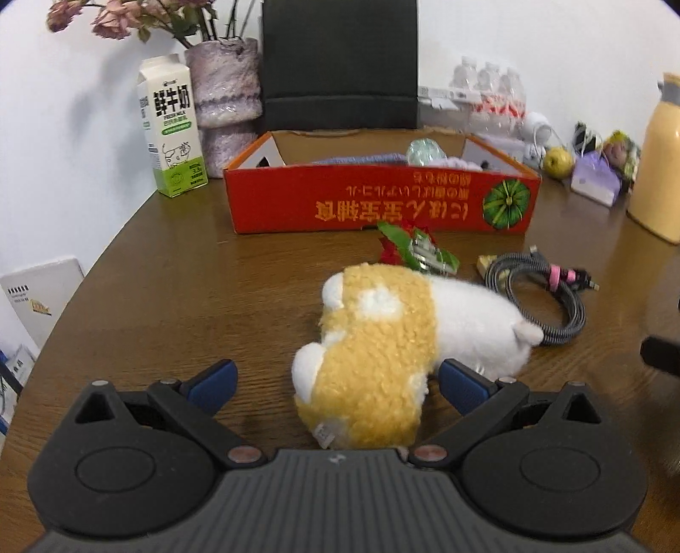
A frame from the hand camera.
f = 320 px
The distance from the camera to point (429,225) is 31.4 cm.
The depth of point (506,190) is 28.5 cm.
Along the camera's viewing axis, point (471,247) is 29.3 cm out.
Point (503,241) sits 30.5 cm from the camera.
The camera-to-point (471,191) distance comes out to 28.8 cm.
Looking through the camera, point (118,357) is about 18.5 cm away.
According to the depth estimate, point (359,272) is 15.6 cm from the camera.
